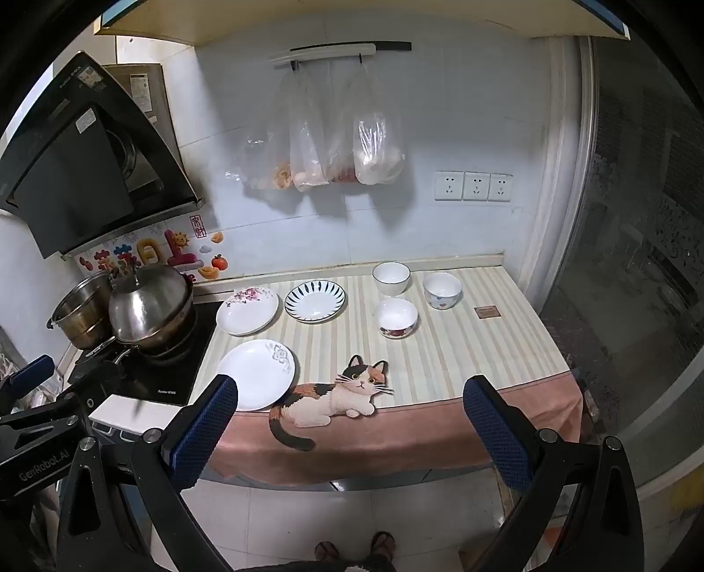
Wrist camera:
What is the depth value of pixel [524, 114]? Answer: around 0.527 metres
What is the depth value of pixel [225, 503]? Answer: around 0.915 metres
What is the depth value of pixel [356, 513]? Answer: around 0.894 metres
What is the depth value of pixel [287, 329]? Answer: around 0.730 metres
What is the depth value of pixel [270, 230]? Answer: around 0.774 metres
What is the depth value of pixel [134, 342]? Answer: around 0.533 metres
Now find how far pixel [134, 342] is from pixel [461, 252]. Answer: around 1.017 metres
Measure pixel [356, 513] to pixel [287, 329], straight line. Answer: around 0.874 metres
